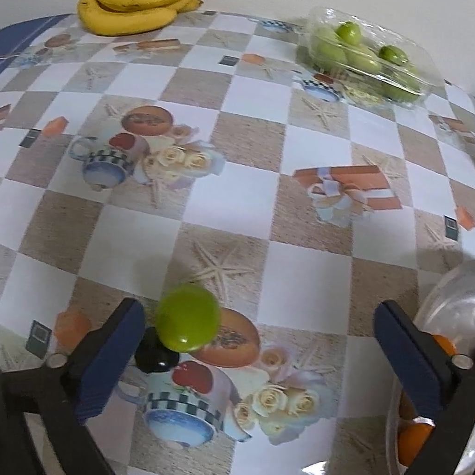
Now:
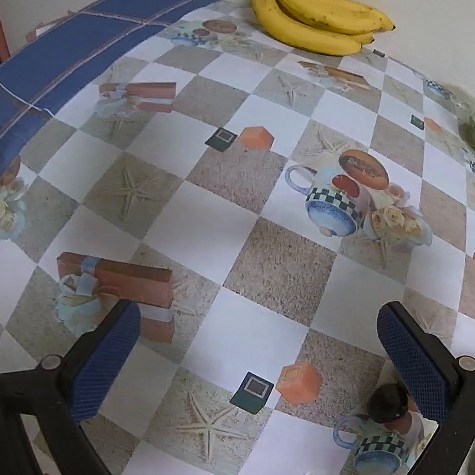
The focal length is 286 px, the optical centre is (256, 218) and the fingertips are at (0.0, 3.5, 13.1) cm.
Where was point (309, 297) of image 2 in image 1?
[76, 248]
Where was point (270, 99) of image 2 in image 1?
[73, 90]
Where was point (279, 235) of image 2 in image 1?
[57, 201]
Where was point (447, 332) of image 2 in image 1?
[252, 266]
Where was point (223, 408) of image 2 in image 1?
[22, 354]
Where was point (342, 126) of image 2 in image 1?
[133, 90]
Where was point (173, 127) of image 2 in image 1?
[2, 140]
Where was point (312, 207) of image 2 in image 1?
[87, 169]
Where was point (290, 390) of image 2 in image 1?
[65, 335]
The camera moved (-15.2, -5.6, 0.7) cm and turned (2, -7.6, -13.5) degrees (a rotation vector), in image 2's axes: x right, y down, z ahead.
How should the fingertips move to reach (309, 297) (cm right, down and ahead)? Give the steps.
Match in image 1: (76, 248)
Lens distortion: too large to triangulate
Estimated depth ≈ 19.5 cm
Right of the camera ≈ 3.7 cm
Down from the camera ≈ 5.7 cm
From the fingertips = (right, down, depth) - fingertips = (3.7, 5.7, 19.5) - (0.0, 3.5, 13.1) = (3.7, 2.2, 6.4) cm
Is that point where the fingertips would close? no
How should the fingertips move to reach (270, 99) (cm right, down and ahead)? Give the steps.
Match in image 1: (73, 90)
Lens distortion: too large to triangulate
Estimated depth ≈ 28.1 cm
Right of the camera ≈ 1.4 cm
Down from the camera ≈ -12.4 cm
From the fingertips = (right, down, depth) - fingertips = (1.4, -12.4, 28.1) - (0.0, 3.5, 13.1) = (1.4, -15.9, 15.0) cm
Is that point where the fingertips would close? no
